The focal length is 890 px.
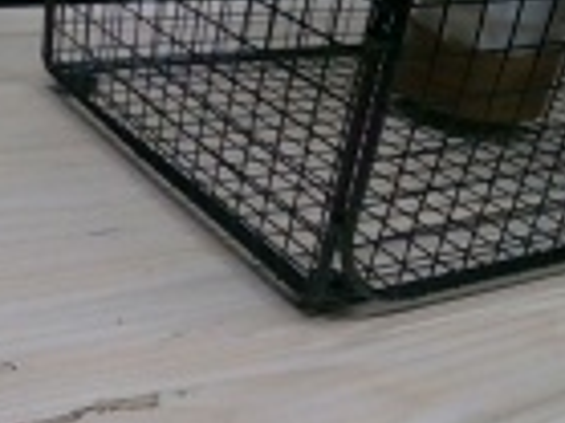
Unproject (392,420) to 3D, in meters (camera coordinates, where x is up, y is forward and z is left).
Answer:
(-0.053, 0.226, -0.027)

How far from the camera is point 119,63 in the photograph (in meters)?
0.418

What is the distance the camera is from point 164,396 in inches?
8.54

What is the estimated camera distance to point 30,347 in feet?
0.735

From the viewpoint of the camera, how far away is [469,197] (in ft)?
1.176

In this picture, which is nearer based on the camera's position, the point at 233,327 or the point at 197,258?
the point at 233,327

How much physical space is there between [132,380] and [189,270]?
0.060m

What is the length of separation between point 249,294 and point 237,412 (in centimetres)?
5.6

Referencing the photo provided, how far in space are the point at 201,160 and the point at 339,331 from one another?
0.376 feet

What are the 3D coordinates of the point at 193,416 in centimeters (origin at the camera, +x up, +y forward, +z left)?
(-5.0, 21.3, 2.2)

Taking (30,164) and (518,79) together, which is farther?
(518,79)

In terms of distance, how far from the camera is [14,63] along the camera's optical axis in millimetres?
417

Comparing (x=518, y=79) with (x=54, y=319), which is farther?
(x=518, y=79)

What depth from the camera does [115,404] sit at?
0.692 feet

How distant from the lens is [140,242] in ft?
0.934

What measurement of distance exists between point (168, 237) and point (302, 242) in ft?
0.148

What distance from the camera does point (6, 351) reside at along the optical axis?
0.221 metres
